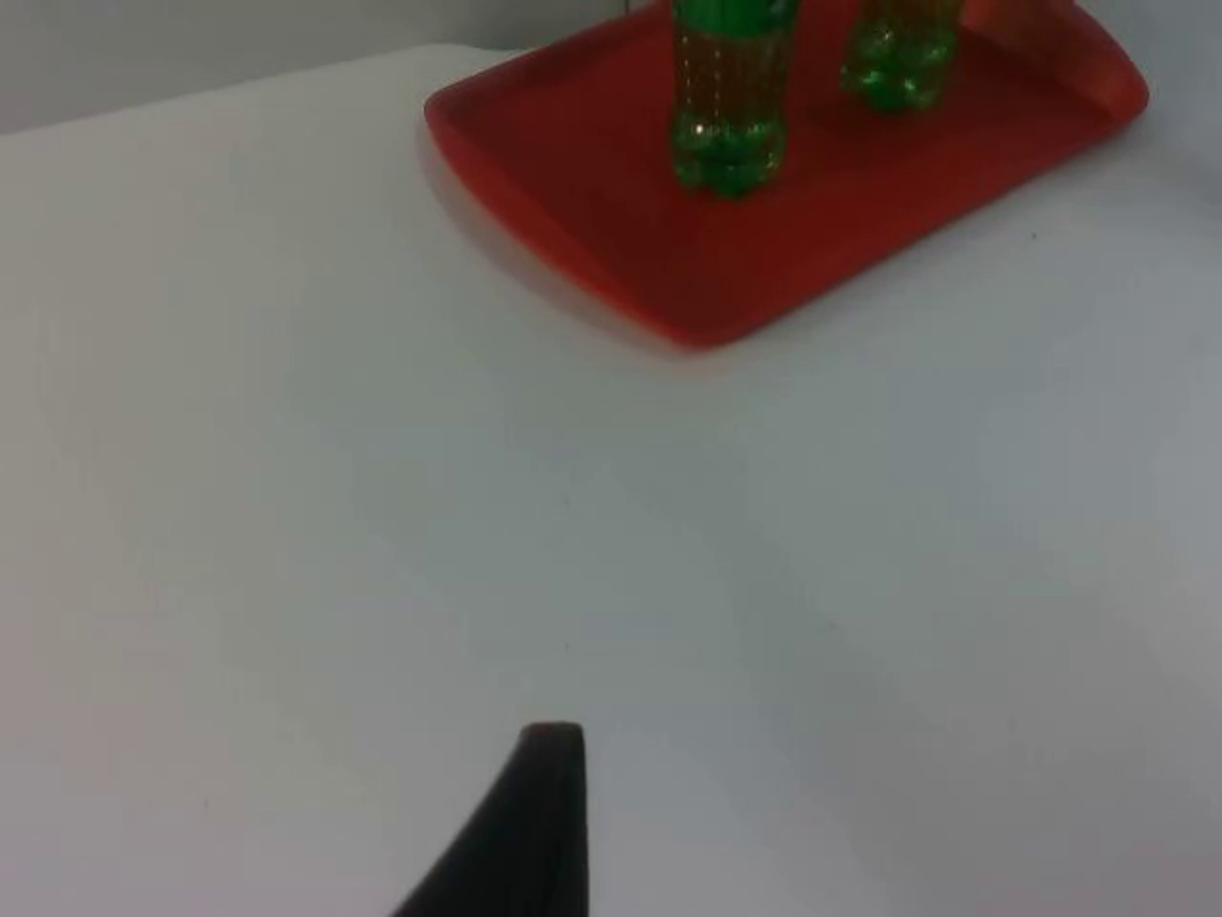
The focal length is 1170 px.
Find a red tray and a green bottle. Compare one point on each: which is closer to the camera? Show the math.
Red tray: at (554, 134), depth: about 67.2 cm
Green bottle: at (732, 42), depth: about 56.2 cm
Comparison: 56.2 < 67.2
Closer: green bottle
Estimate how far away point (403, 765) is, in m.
0.427
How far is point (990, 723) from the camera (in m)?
0.438
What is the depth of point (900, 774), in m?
0.424
